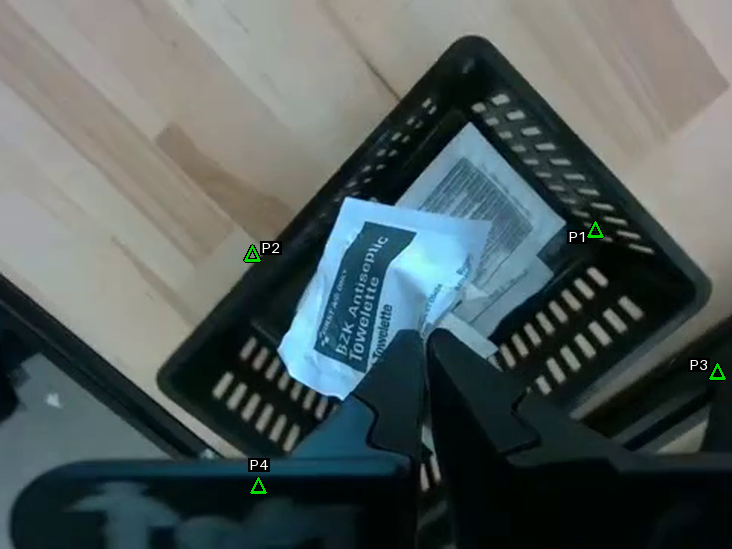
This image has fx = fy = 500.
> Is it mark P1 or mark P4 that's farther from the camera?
Mark P1.
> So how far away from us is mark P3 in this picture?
19.8 cm.
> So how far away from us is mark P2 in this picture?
21.3 cm.
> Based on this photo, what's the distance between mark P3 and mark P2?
19.9 cm.
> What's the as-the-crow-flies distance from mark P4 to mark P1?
18.1 cm.
